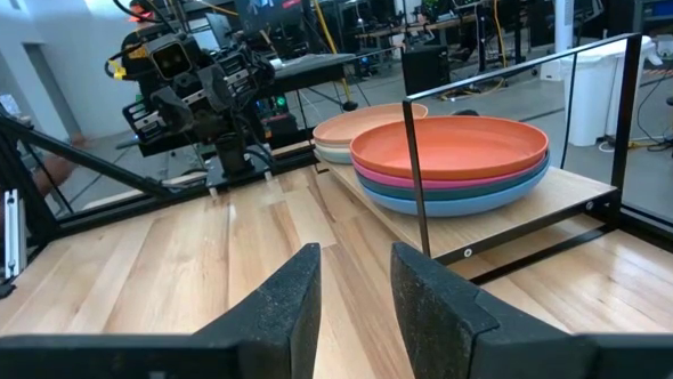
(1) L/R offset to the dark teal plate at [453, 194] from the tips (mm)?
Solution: right by 98 millimeters
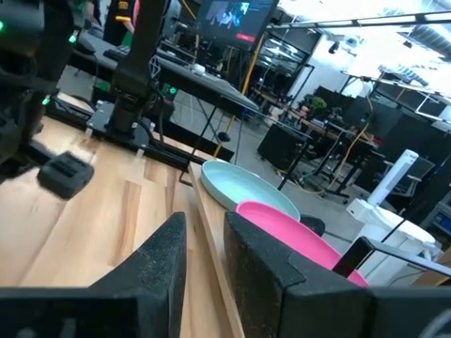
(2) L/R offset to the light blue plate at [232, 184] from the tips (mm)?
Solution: right by 79 millimeters
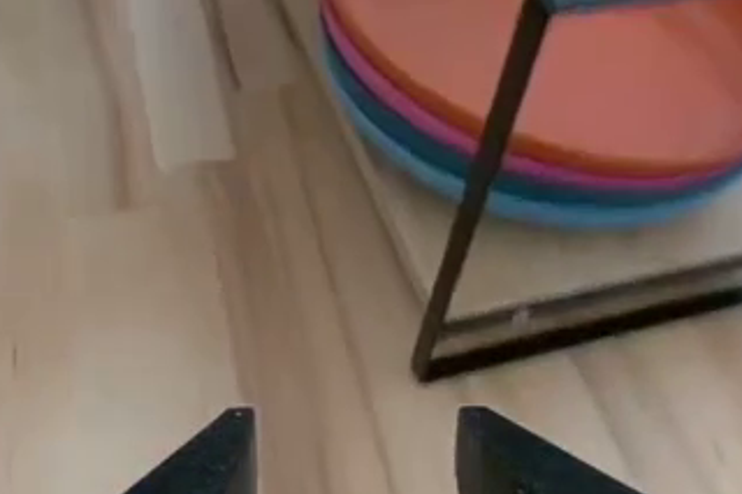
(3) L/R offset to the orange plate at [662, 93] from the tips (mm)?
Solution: right by 139 millimeters
